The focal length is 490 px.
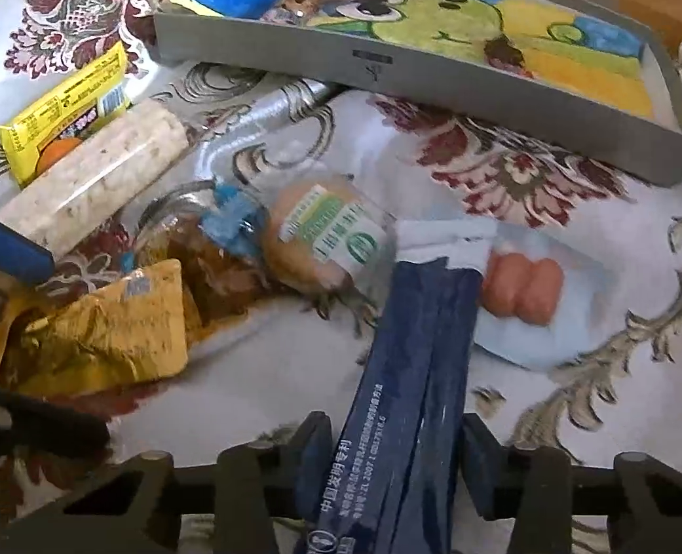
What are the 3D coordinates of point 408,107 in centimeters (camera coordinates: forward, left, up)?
(26.6, -3.7, 9.7)

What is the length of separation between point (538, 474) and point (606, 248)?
0.521 feet

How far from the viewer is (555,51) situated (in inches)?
13.53

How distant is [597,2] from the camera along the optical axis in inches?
15.10

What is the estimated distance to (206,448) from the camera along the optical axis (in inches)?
5.84

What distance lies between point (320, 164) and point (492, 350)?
0.404 ft

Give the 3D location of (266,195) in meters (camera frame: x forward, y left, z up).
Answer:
(0.230, 0.036, 0.039)

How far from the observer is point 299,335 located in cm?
20.4

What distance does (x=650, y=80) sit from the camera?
31.1 cm

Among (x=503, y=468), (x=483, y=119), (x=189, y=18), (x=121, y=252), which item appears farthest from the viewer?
(x=189, y=18)

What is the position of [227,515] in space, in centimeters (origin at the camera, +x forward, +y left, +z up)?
(6.8, 1.8, -3.6)

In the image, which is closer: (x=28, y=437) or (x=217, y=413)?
(x=28, y=437)

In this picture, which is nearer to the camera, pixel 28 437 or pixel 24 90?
pixel 28 437

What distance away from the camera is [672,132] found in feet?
0.667

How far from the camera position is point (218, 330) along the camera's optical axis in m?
0.209

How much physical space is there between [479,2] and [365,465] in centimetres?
42.8

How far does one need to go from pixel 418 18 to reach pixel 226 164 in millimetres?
229

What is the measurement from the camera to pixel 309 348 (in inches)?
7.74

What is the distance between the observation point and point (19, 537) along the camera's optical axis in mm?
54

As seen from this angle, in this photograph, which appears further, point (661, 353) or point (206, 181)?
point (206, 181)

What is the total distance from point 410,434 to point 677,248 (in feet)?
0.531

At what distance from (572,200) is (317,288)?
5.03 inches

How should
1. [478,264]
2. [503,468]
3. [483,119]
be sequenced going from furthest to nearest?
[483,119] > [478,264] > [503,468]
